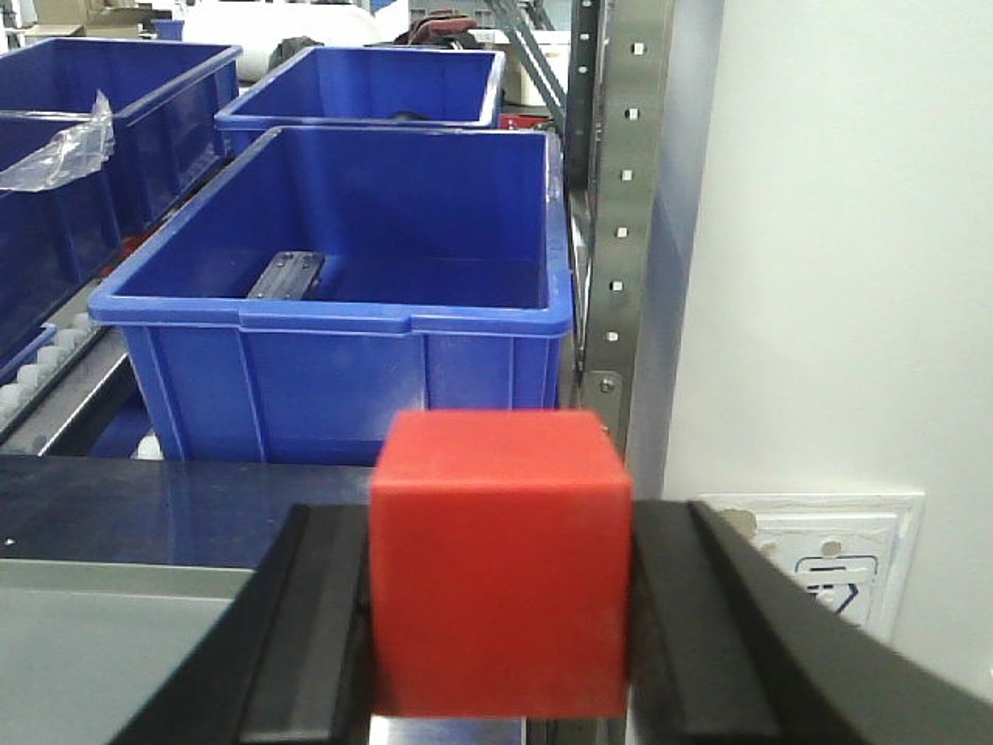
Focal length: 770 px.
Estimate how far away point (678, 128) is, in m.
0.763
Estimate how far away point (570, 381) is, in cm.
70.5
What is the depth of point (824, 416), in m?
0.779
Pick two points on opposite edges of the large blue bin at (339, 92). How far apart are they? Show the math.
True size: about 37.2 cm
Opposite edges: (228, 104), (500, 77)
Size in pixels = sqrt((500 - 228)^2 + (104 - 77)^2) = 273 px
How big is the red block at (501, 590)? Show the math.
True size: about 4.2 cm
Opposite edges: (501, 412), (501, 716)
Size in pixels = 716 - 412 = 304 px
